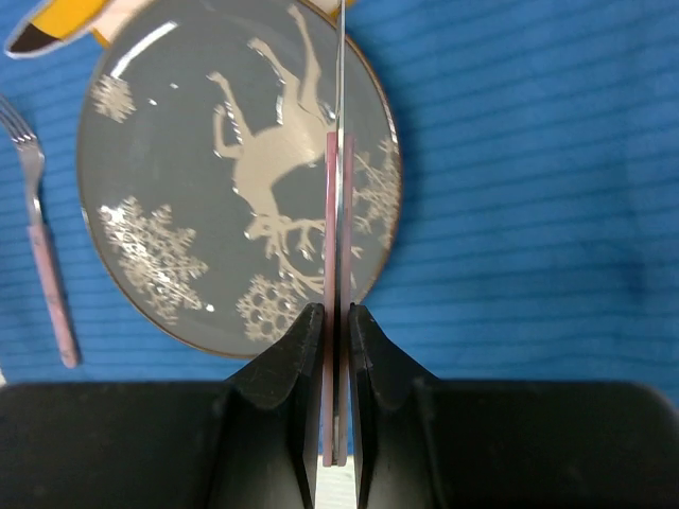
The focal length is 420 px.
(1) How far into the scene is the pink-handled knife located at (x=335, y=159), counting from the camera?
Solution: Estimated at 13.0 cm.
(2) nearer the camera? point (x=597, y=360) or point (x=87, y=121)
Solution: It's point (x=597, y=360).
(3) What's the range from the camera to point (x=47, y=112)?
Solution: Depth: 29.6 cm.
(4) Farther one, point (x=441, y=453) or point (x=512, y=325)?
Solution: Point (x=512, y=325), it's more distant.
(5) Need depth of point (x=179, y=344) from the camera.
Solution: Approximately 29.0 cm.
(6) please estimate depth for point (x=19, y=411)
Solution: Its depth is about 3.3 cm.
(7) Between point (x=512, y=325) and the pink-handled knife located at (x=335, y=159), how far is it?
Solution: Around 13.7 cm, point to point.
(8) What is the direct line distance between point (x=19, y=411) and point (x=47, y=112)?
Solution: The distance is about 33.9 cm.
